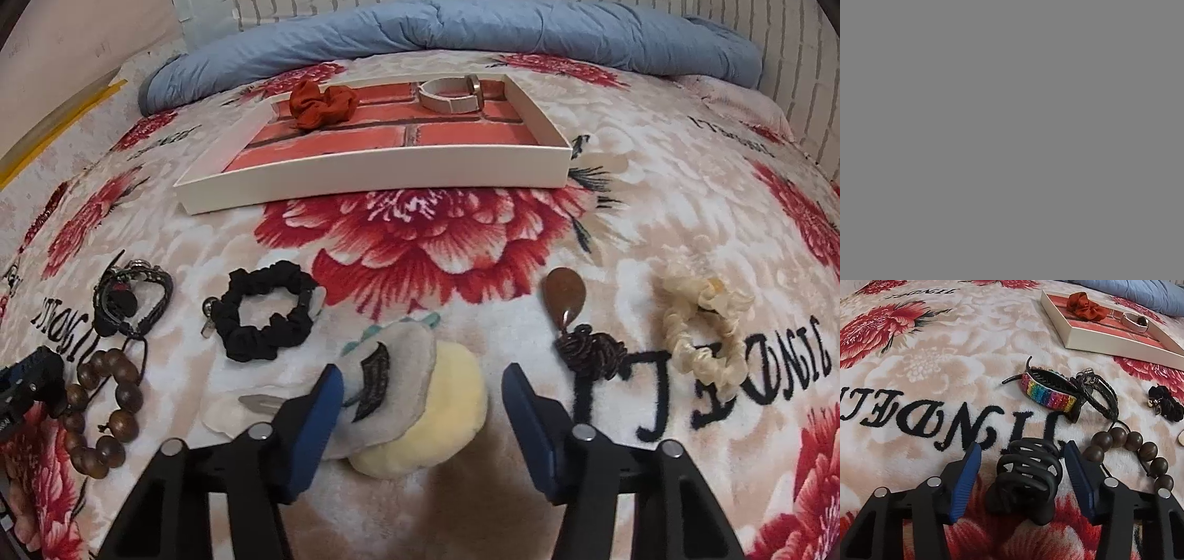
Report the depth value at the point at column 1064, row 405. No need to be exact.
Answer: 17 cm
Report the depth value at the floral blanket at column 898, row 374. No need to be exact.
Answer: 19 cm
Report the depth value at the rainbow clip at column 1048, row 391. No need to be exact.
Answer: 17 cm
Report the depth value at the point at column 962, row 337. No need to be exact.
Answer: 25 cm
